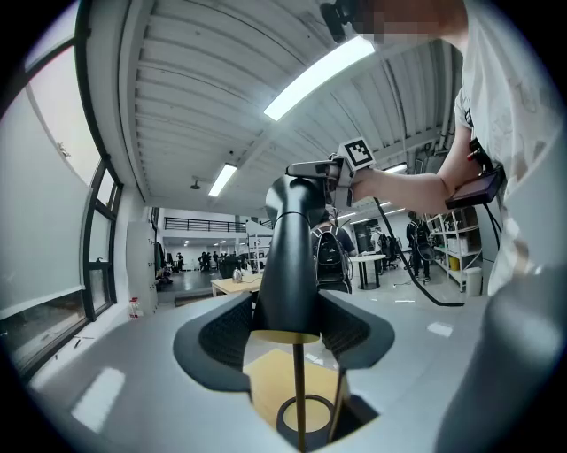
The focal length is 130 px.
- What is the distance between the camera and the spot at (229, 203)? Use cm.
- 416 cm
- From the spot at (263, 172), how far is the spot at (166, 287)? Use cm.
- 430 cm
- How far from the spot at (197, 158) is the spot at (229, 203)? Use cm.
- 220 cm
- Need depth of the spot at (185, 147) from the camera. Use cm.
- 169 cm
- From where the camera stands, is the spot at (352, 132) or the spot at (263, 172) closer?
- The spot at (352, 132)
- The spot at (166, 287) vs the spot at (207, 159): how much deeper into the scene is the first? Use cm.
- 94 cm
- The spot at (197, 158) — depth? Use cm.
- 202 cm
